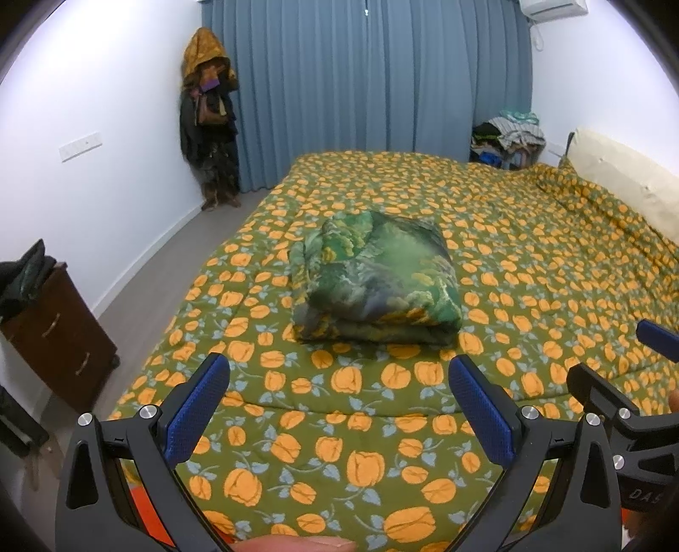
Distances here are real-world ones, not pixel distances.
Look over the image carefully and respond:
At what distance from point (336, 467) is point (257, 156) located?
267.3 cm

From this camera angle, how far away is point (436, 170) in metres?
1.257

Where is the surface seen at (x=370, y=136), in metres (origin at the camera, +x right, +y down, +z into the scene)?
(0.300, -1.328, 2.102)

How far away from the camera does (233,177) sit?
233.4cm

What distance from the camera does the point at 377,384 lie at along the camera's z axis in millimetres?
325

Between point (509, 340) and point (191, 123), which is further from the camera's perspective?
point (191, 123)

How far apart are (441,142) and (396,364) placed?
231.9cm

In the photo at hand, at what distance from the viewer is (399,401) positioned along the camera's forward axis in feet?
0.994

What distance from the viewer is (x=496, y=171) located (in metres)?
1.390

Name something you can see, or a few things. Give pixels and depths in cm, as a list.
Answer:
- green patterned garment [376,278]: 32.7 cm

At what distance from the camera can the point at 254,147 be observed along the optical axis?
2268mm

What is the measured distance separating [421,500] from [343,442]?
116 millimetres

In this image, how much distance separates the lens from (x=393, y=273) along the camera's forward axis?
0.335 metres

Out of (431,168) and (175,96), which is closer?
(431,168)

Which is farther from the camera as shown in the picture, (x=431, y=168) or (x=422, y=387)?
(x=431, y=168)

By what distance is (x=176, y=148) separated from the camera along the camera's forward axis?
1.775 meters

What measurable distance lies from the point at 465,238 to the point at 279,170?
221.1cm

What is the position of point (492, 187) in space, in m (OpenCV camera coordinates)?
(0.768, -0.472, 1.079)
